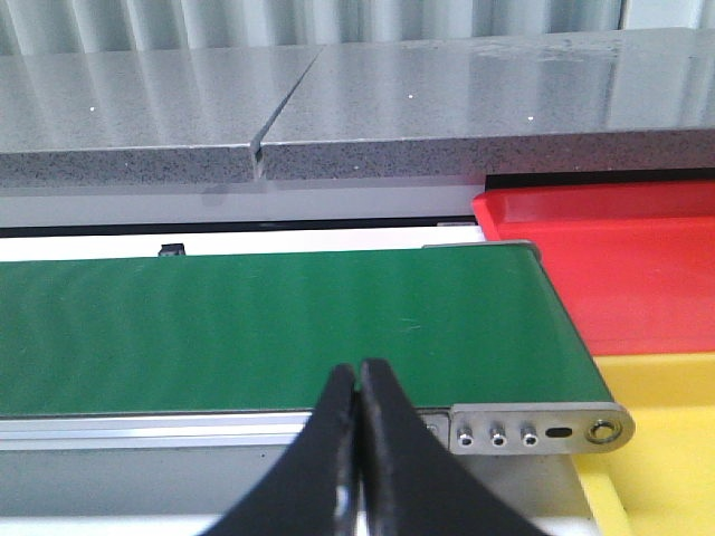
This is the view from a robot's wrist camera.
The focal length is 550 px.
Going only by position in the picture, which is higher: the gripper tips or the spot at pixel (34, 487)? The gripper tips
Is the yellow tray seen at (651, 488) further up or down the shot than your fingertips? Down
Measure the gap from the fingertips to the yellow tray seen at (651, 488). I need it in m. Around 0.244 m
